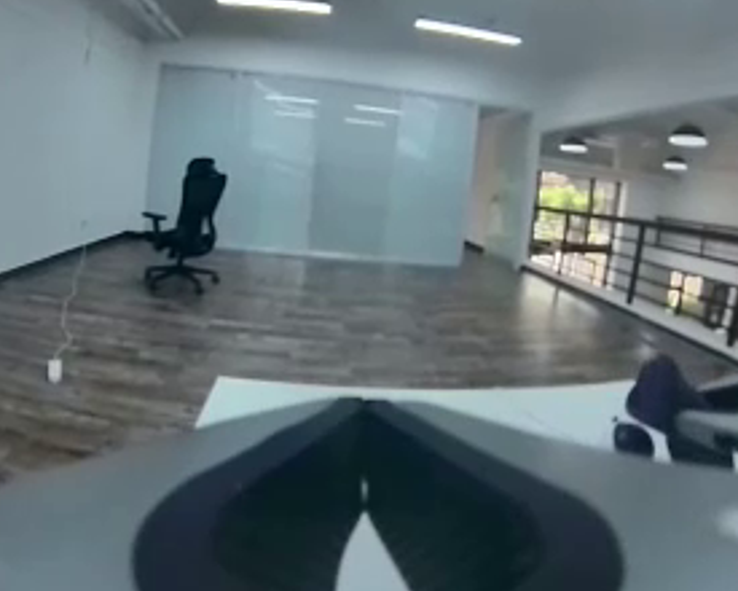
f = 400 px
1. From the camera, how far is the spot at pixel (602, 377)?
2.43 meters.
2. How far does the camera sit from the spot at pixel (374, 189)?
4.88 meters.
3. How much is the distance from the spot at pixel (175, 149) to the spot at pixel (548, 38)?
5.16 meters.
4. farther from camera: the spot at pixel (669, 321) or the spot at pixel (307, 149)?
The spot at pixel (307, 149).
5. Tell me the distance from the camera to the spot at pixel (175, 149).
4.39 meters.
6. What's the length of the vector from the spot at pixel (602, 377) to the spot at pixel (374, 189)?
3.39 meters.
7. Report the point-to-point distance between the spot at pixel (307, 149) and the spot at pixel (669, 321).
4.32 meters.
